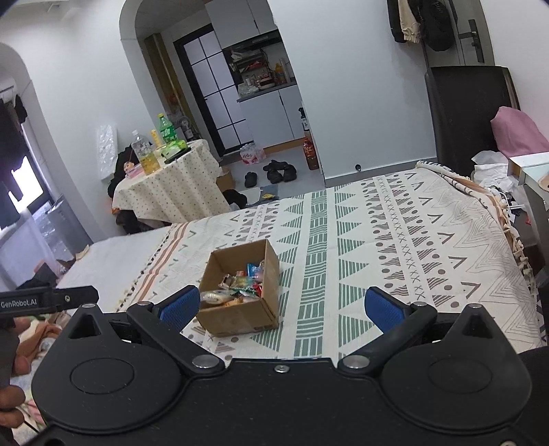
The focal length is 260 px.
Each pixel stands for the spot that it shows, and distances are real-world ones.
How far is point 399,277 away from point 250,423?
514mm

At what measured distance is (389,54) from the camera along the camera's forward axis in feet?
4.130

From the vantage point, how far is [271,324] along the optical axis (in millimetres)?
463

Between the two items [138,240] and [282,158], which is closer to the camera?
[138,240]

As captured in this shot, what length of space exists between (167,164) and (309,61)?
1.072m

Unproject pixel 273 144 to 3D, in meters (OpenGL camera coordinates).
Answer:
(-0.092, 0.969, -2.951)

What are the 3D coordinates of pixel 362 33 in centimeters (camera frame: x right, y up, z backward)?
(51.0, 120.7, -120.7)

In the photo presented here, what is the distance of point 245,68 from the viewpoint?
277.4 centimetres

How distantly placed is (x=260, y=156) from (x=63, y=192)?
2047 millimetres

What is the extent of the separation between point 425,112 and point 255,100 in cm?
188.6

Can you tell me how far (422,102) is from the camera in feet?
4.603

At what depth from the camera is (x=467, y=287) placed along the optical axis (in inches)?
15.10

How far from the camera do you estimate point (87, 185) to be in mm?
1481

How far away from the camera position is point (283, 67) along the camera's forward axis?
2.767 metres

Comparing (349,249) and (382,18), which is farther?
(382,18)

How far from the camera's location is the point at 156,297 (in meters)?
0.693

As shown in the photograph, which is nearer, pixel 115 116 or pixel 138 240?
pixel 138 240
